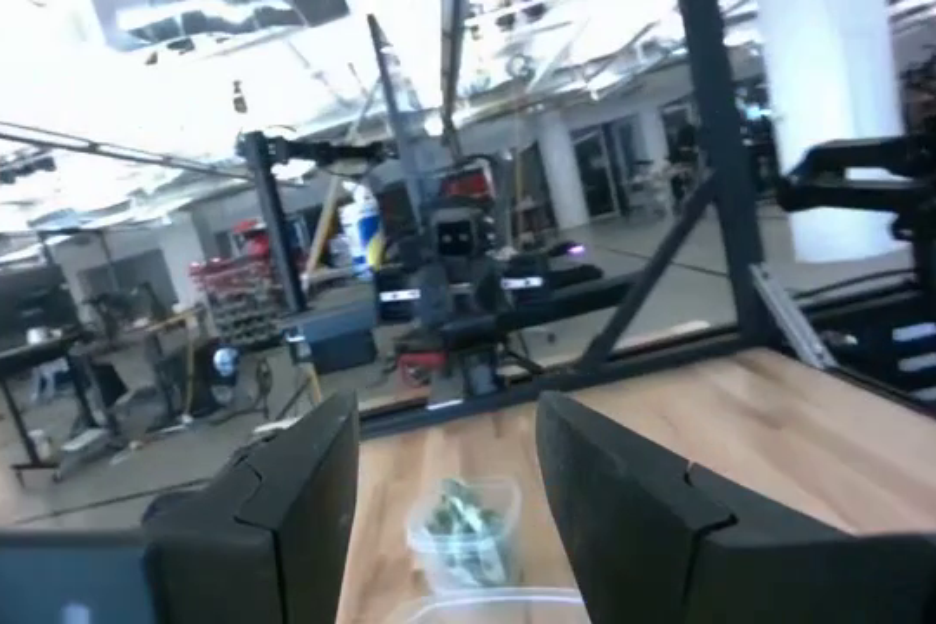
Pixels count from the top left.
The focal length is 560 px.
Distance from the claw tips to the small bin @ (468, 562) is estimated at 283 mm.
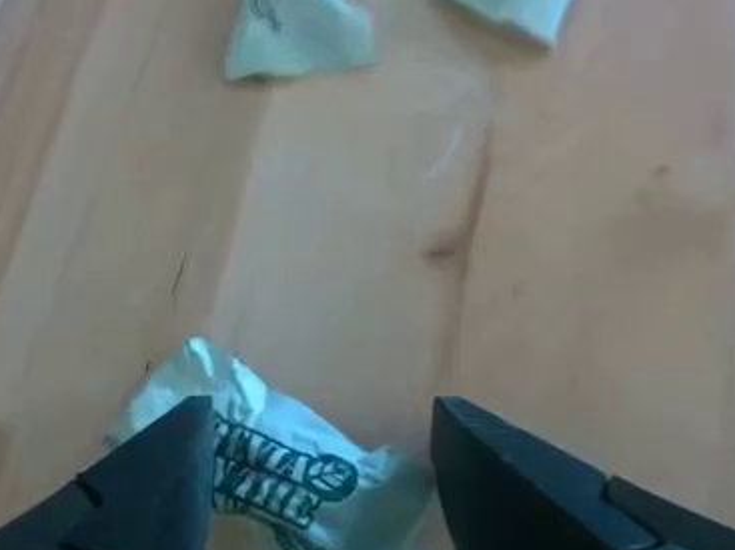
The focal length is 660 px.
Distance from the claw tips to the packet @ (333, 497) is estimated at 11 mm.
